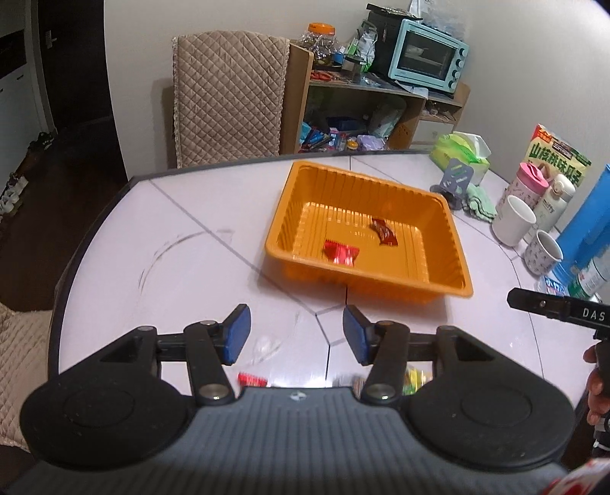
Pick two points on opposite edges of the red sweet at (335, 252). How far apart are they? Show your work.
Real size ~ 4.7 cm
Edge pixels: (323, 249), (355, 257)
Apparent size = sqrt((355 - 323)**2 + (257 - 249)**2) = 33 px
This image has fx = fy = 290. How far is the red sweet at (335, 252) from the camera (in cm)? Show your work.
Depth = focal length * real size / apparent size = 290 * 4.7 / 33 = 41.3 cm
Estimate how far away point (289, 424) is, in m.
0.050
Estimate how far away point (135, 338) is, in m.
0.082
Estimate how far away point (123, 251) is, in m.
0.366
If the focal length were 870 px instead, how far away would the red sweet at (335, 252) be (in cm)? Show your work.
Depth = focal length * real size / apparent size = 870 * 4.7 / 33 = 123.9 cm
